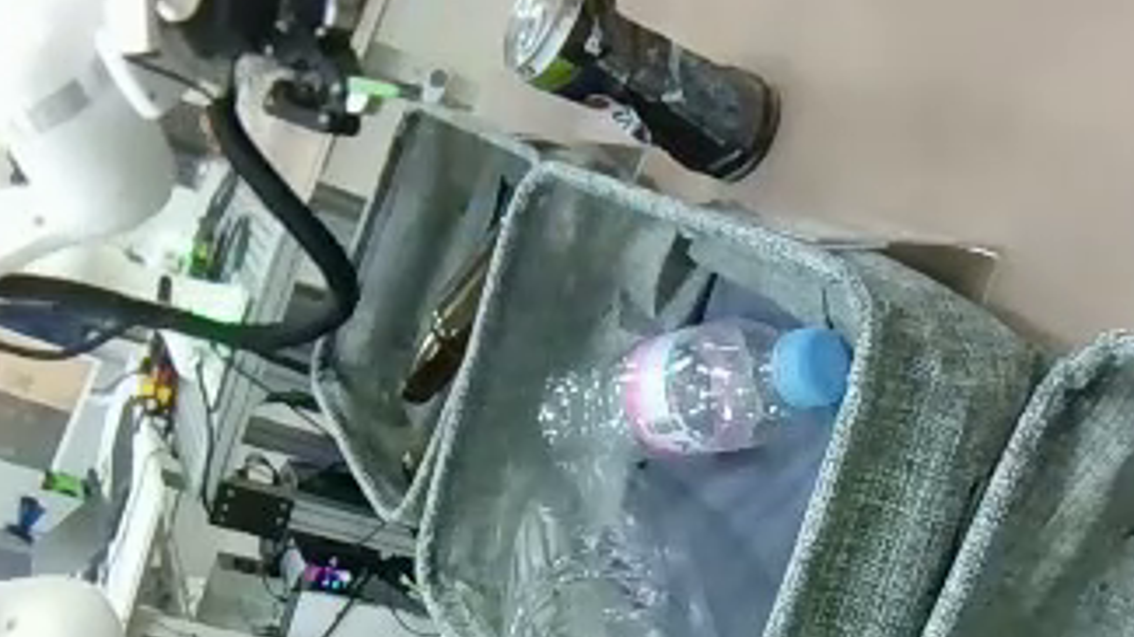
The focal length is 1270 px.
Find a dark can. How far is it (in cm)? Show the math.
Pixel: (715, 117)
Edges: (517, 9), (767, 143)
Apparent size = sqrt((767 - 517)^2 + (143 - 9)^2) = 284 px
Actual size: about 13.9 cm
Depth = focal length * actual size / apparent size = 1270 * 13.9 / 284 = 62.2 cm
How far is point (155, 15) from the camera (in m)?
0.65
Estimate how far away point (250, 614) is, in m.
2.54
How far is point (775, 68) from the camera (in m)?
0.62
